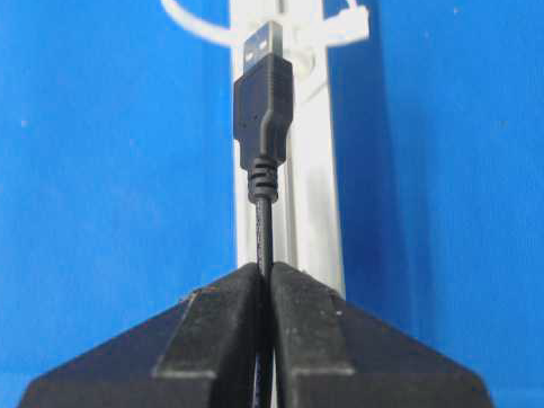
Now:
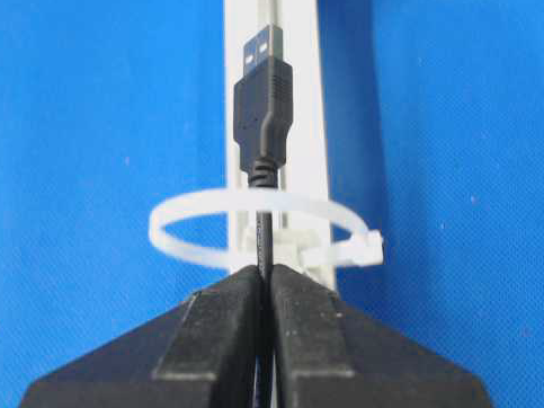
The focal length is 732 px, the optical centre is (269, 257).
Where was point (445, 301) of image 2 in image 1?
[429, 100]
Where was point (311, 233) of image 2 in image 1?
[306, 20]
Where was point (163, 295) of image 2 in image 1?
[174, 99]
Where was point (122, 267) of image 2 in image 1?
[136, 76]
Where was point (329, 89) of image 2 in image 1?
out of view
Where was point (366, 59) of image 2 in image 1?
out of view
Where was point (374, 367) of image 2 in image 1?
on the gripper
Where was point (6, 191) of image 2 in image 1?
[29, 12]
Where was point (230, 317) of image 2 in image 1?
on the gripper
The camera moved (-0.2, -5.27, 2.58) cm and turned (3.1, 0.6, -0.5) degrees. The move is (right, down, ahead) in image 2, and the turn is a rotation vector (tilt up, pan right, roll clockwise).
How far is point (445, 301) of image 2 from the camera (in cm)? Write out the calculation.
Same point in image 1: (429, 100)
Lens distortion: small
Corrected for the turn = (429, 100) rotated by (-3.1, -0.6, 0.5) degrees = (421, 143)
Shift in y = 143 − 301 = -158 px
Pixels from centre = 143 − 257 = -114 px
Depth = (focal length × move down − pixels from centre × move ahead) / shift = (732 × (-5.27) − (-114) × 2.58) / (-158) = (-3857.64 − (-294.12)) / (-158) = -3563.52 / (-158) = 22.6 cm
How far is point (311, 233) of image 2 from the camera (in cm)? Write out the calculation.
Same point in image 1: (306, 20)
Lens distortion: small
Corrected for the turn = (306, 20) rotated by (-3.1, -0.6, 0.5) degrees = (300, 63)
Shift in y = 63 − 233 = -170 px
Pixels from centre = 63 − 257 = -194 px
Depth = (focal length × move down − pixels from centre × move ahead) / shift = (732 × (-5.27) − (-194) × 2.58) / (-170) = (-3857.64 − (-500.52)) / (-170) = -3357.12 / (-170) = 19.7 cm
